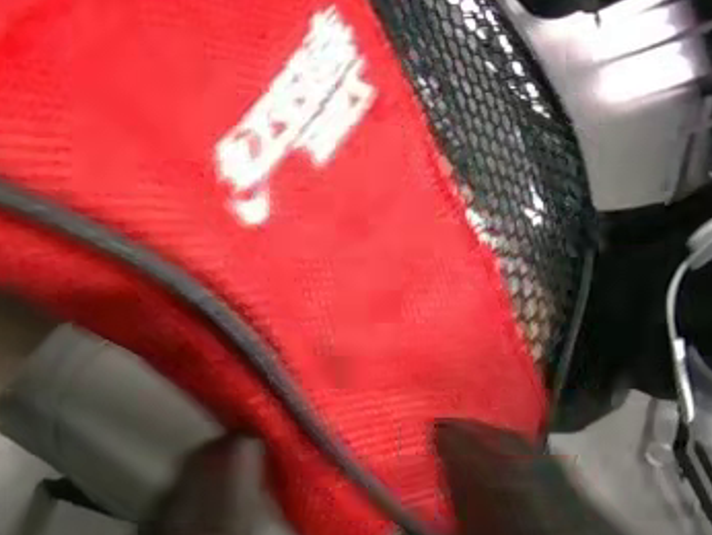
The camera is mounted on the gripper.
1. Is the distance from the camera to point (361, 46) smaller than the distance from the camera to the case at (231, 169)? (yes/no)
no
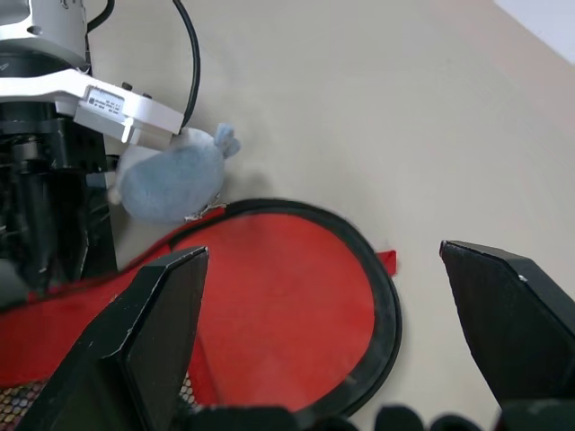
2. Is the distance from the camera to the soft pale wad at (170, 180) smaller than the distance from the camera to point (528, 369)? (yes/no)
no
